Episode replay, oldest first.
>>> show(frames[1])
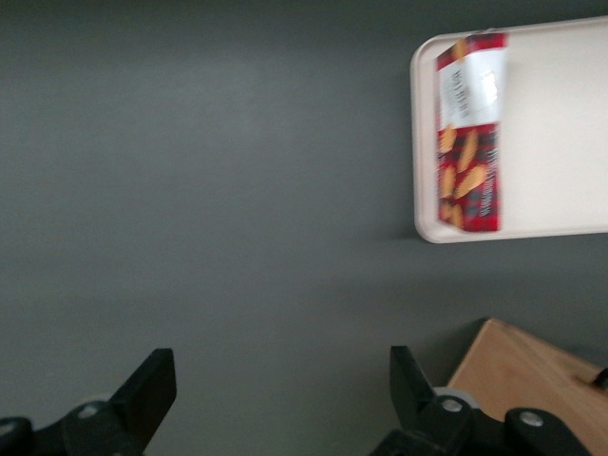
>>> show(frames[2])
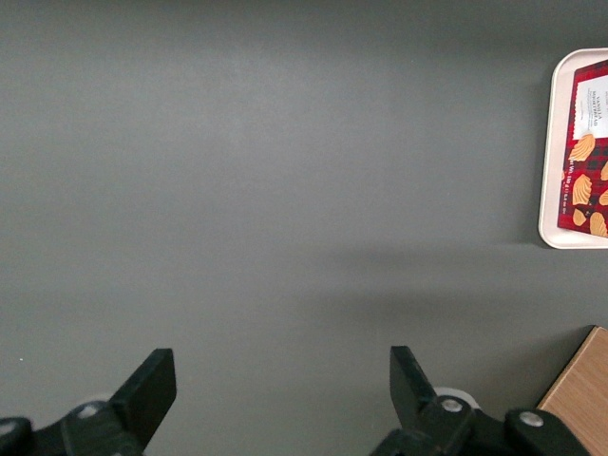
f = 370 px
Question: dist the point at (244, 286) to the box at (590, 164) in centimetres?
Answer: Straight line: 49.9 centimeters.

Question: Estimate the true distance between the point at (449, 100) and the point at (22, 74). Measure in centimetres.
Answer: I'd say 59.8 centimeters.

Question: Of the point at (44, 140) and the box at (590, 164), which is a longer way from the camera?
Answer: It would be the point at (44, 140).

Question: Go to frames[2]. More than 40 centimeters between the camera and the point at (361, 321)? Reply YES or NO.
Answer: YES

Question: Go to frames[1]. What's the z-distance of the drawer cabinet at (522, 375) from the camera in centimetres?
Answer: Roughly 42.7 centimeters.

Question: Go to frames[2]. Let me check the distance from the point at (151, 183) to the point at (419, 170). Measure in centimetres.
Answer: roughly 39.0 centimeters

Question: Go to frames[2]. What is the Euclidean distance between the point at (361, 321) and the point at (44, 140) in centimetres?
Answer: About 54.5 centimeters, straight-line.

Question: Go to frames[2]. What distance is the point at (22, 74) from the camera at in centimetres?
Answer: The depth is 52.1 centimeters.

